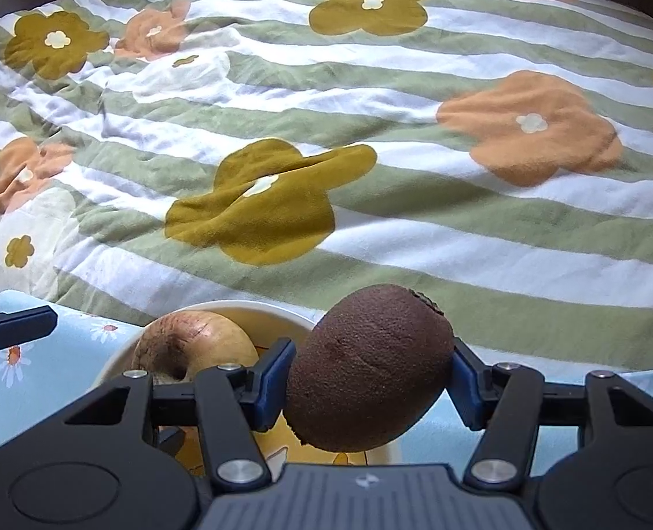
<question>Can you tell if the spot at pixel (354, 98) is more than 60 in away from the camera? Return a boolean.</question>
<answer>false</answer>
<question>From the camera, how far is the spot at pixel (238, 70)?</question>
<answer>roughly 30.4 in</answer>
<question>How far does the camera sit from the spot at pixel (297, 398)?</question>
<answer>roughly 4.7 in</answer>
